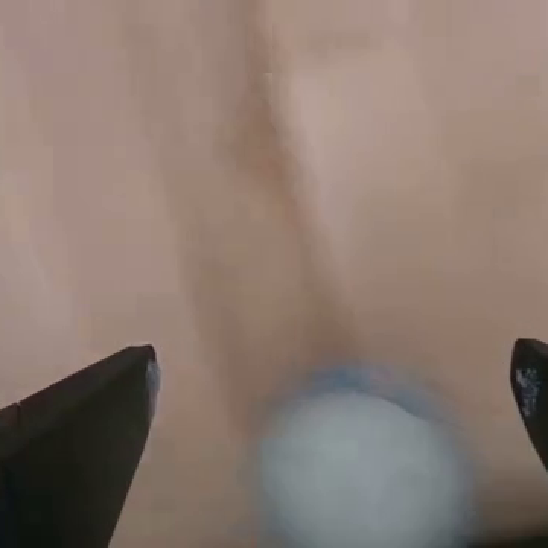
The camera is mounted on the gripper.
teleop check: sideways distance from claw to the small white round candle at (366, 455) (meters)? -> The off-center distance of the small white round candle at (366, 455) from the gripper centerline is 0.014 m to the right.
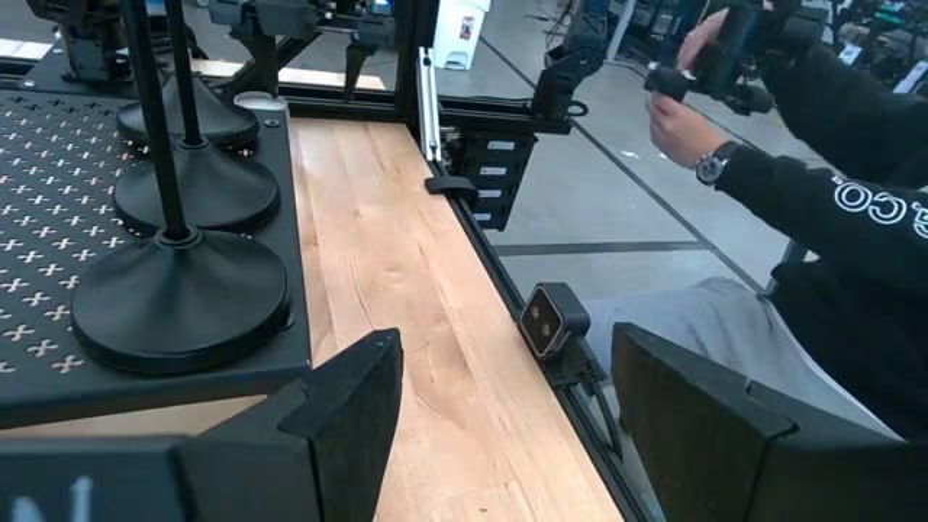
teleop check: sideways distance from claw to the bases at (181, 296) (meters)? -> The off-center distance of the bases at (181, 296) from the gripper centerline is 0.105 m to the left.
